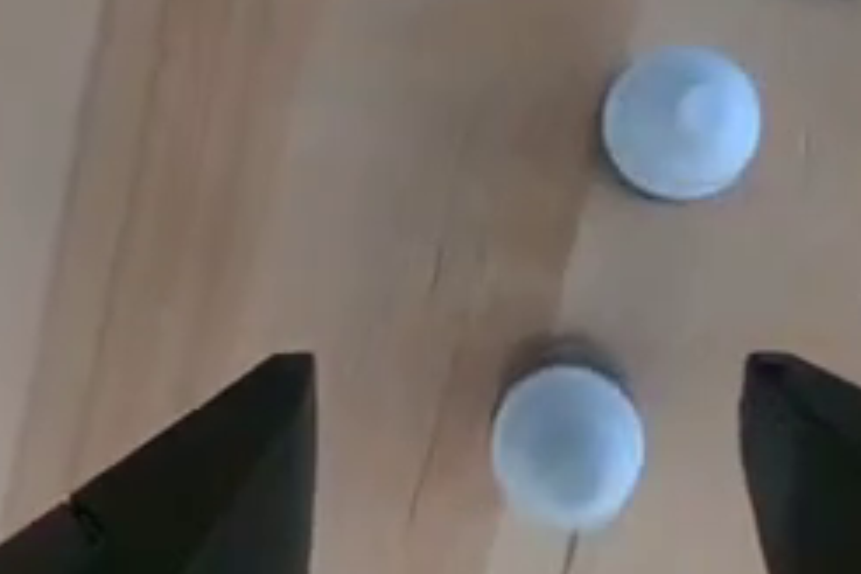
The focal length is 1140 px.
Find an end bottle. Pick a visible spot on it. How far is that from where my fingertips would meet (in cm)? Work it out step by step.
Where the fingertips would meet: pixel (562, 421), depth ≈ 10.9 cm
End bottle: pixel (565, 439), depth ≈ 12.5 cm
Ahead = object depth - fingertip depth = 12.5 - 10.9 = 1.6 cm
Right of the fingertips ≈ 0.2 cm
Down from the fingertips ≈ 0.5 cm
Straight-line distance = √(ahead² + right² + down²) = √(1.6² + 0.2² + 0.5²) = 1.7 cm
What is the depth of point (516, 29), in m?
0.162
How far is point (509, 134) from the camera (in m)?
0.163
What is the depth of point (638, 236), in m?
0.161
